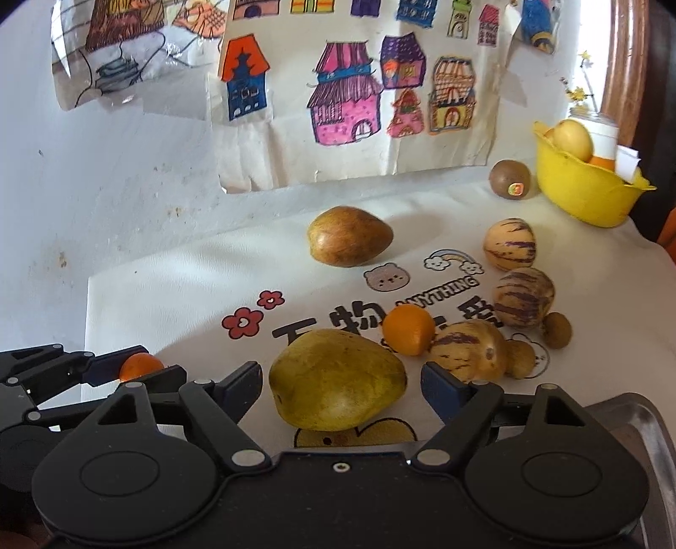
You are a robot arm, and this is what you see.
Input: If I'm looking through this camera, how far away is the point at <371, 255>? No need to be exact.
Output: 27 cm
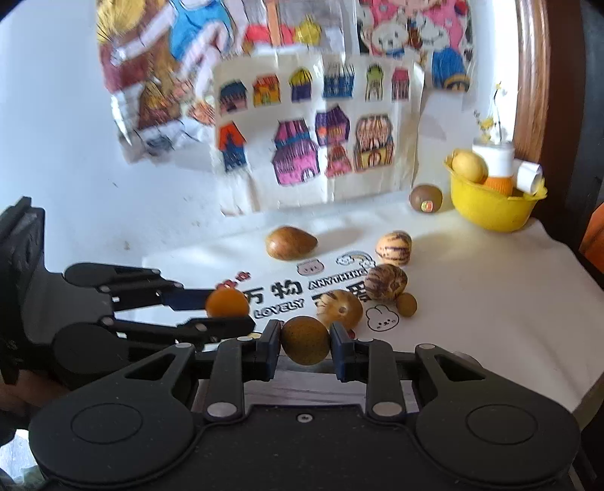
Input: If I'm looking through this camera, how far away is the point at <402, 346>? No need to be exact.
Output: 30 cm
